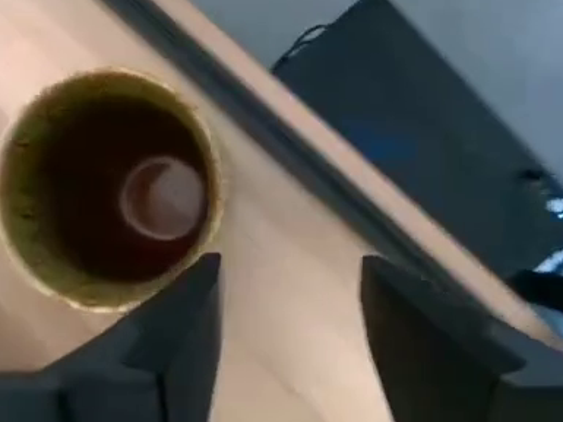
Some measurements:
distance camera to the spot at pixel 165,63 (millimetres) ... 309
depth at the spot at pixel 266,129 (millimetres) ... 293
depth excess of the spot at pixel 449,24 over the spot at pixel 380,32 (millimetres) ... 658
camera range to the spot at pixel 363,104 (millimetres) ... 645
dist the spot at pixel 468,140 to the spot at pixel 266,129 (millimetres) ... 440
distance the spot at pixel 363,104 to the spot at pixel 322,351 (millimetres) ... 422
